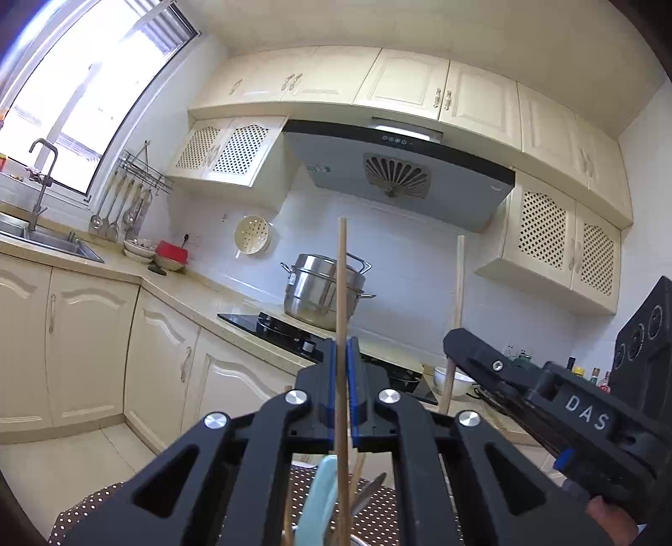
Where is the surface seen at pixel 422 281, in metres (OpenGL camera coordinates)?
(0.404, -0.002, -1.192)

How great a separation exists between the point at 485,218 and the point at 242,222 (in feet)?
4.140

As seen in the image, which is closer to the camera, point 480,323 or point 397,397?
point 397,397

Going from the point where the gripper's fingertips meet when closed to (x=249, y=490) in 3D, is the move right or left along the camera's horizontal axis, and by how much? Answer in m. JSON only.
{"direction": "left", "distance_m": 0.019}

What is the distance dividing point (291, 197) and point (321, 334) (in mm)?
901

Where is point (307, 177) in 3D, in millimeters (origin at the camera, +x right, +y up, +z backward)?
(-179, 599, -1407)

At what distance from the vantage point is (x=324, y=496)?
13.8cm

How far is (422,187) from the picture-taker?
3.300 ft

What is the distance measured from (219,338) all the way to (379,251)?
33.18 inches

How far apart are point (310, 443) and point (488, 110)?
1263 millimetres

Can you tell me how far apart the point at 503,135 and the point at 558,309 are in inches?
36.89

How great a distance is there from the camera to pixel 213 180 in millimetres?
1168

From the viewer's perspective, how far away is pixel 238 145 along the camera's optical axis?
1.169m

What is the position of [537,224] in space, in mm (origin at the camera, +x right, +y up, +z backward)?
(823, 232, -815)

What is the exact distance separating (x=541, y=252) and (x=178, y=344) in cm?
141.6

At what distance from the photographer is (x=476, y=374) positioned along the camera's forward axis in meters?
0.116

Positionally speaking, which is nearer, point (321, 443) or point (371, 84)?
point (321, 443)

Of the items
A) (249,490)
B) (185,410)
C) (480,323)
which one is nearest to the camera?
(249,490)

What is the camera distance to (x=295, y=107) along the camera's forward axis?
1041mm

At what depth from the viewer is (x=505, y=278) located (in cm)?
100.2

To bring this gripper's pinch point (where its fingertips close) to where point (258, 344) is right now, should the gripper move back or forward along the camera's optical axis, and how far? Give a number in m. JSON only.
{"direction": "forward", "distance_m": 0.575}

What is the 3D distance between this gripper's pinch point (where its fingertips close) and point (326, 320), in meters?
0.795

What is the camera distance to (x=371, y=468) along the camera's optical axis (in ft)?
1.911

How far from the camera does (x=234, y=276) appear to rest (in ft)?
4.632

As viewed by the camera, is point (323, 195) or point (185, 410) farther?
point (323, 195)

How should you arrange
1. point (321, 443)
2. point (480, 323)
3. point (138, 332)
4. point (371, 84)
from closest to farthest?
point (321, 443) → point (138, 332) → point (371, 84) → point (480, 323)

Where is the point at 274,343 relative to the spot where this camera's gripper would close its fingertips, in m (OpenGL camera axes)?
(-0.196, -0.158, -0.641)
